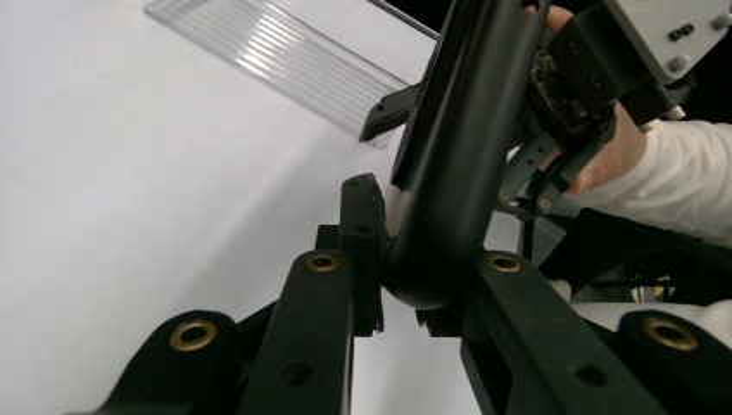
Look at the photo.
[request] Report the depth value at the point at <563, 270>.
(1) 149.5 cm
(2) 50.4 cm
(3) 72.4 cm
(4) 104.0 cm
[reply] 2
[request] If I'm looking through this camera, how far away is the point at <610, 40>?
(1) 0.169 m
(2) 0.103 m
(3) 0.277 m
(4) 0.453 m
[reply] 1
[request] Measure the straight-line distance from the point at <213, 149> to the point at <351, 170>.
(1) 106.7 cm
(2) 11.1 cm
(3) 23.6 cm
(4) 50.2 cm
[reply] 2
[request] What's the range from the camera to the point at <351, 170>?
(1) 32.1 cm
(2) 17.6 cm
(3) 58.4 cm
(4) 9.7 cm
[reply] 1
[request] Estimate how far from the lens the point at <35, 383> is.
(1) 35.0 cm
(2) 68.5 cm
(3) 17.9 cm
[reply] 3
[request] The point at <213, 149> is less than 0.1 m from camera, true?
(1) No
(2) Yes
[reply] 1
